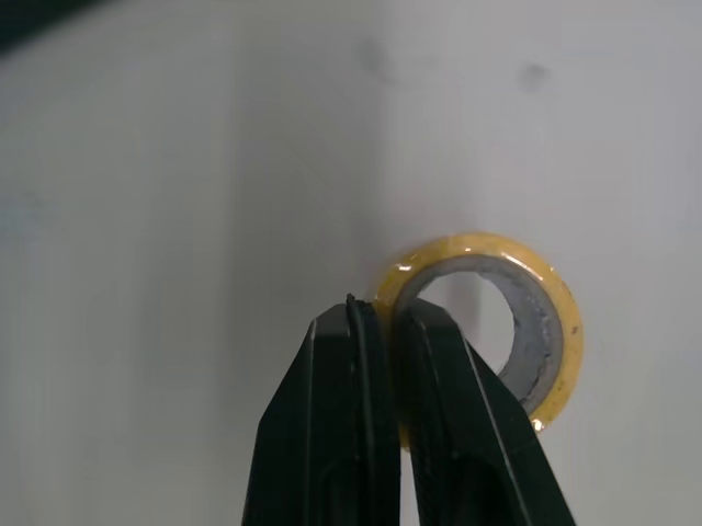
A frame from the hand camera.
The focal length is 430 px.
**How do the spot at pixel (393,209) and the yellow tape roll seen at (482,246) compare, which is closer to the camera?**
the yellow tape roll seen at (482,246)

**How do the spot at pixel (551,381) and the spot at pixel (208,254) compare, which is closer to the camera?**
the spot at pixel (551,381)

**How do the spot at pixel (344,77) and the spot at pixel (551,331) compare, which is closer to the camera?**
the spot at pixel (551,331)

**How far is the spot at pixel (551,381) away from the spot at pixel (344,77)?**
about 9.9 centimetres

